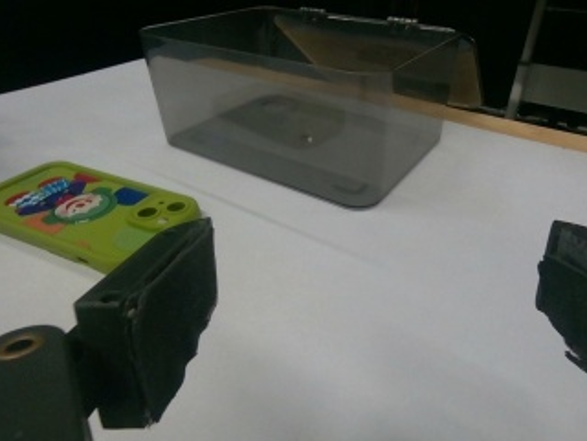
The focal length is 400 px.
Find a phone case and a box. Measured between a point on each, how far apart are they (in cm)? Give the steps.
Phone case: pixel (85, 214), depth ≈ 26.4 cm
Box: pixel (301, 92), depth ≈ 26.2 cm
Offset in the image plane ≈ 16.5 cm
Depth offset = 26.4 − 26.2 = 0.2 cm
Straight-line distance = √(offset in the image plane² + depth offset²) = √(16.5² + 0.2²) = 16.5 cm
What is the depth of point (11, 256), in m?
0.24
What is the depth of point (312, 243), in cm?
26.1
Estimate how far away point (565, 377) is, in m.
0.18
